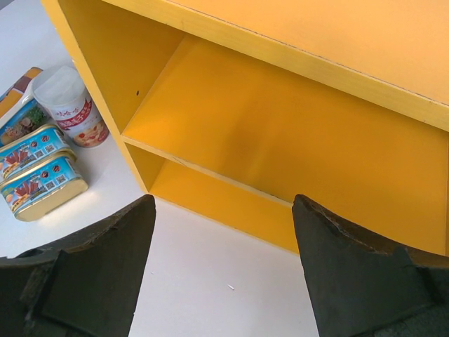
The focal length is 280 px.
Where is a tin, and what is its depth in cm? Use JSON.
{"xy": [45, 186], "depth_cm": 37.0}
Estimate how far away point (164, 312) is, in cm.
37.2
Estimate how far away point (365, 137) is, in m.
0.291
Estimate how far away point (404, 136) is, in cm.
29.7
